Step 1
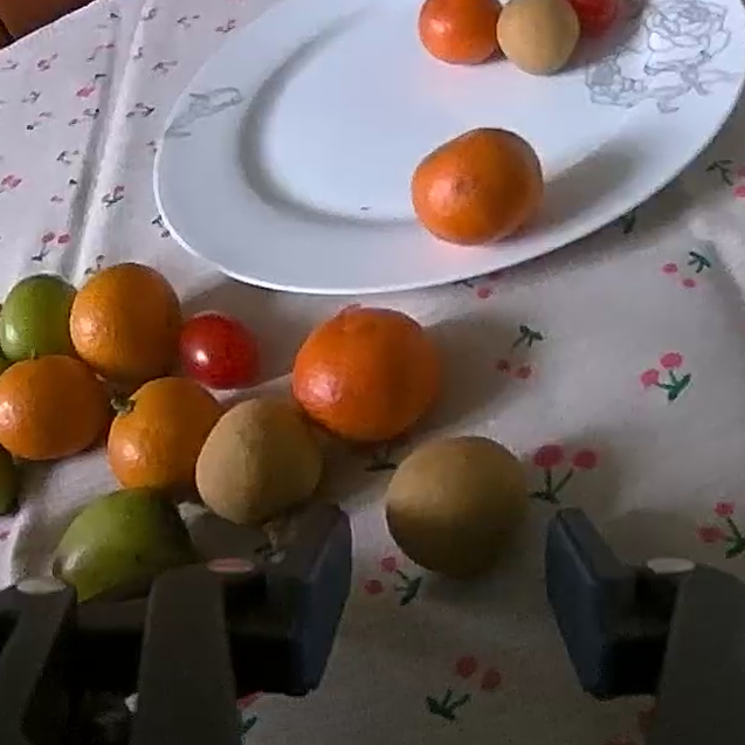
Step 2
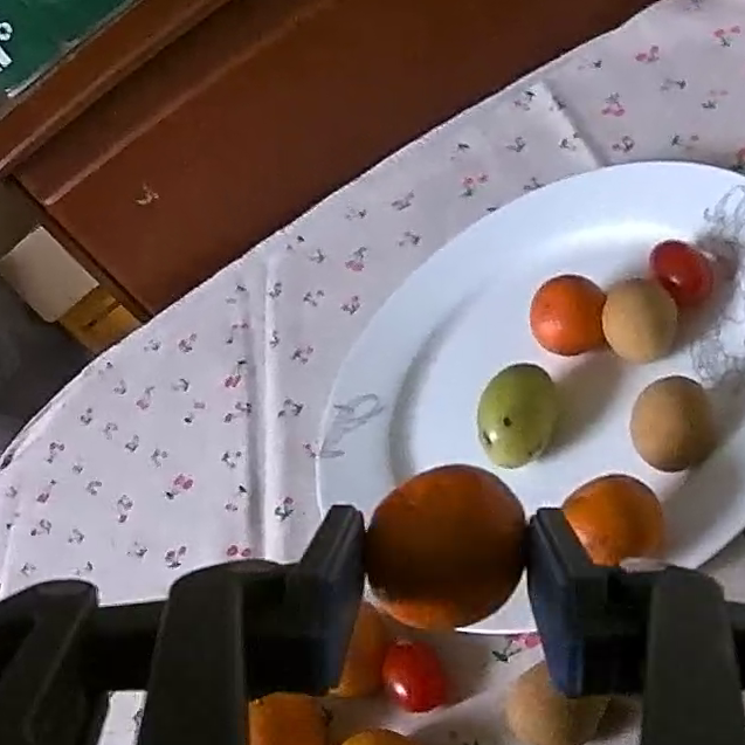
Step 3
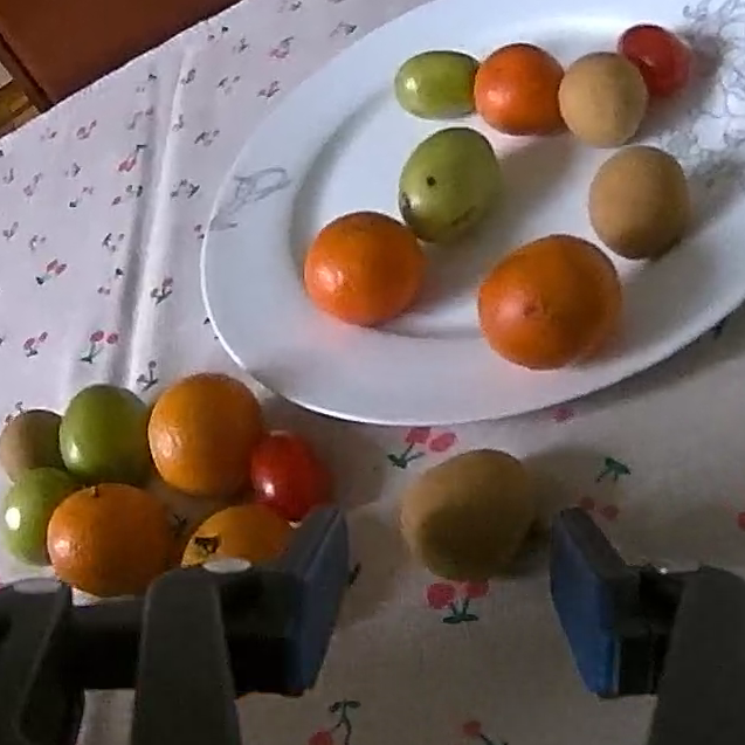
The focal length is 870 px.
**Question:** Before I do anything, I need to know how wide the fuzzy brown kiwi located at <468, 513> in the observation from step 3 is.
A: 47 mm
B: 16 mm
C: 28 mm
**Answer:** C

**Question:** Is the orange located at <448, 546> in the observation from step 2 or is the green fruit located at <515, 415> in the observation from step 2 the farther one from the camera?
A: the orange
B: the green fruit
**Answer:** B

